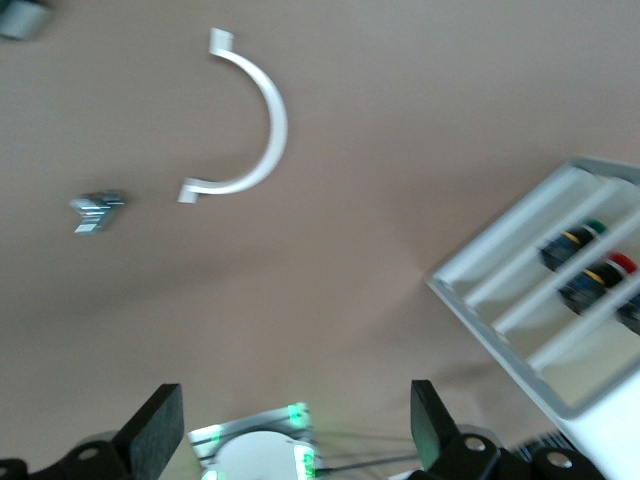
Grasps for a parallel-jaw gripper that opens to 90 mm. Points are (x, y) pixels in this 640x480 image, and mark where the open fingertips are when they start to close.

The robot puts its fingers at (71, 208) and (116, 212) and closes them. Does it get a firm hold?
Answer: No

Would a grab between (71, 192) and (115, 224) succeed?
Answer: Yes

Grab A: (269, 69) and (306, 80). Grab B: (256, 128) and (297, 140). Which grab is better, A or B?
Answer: B

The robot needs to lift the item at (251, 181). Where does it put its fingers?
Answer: [[261, 137], [289, 145]]

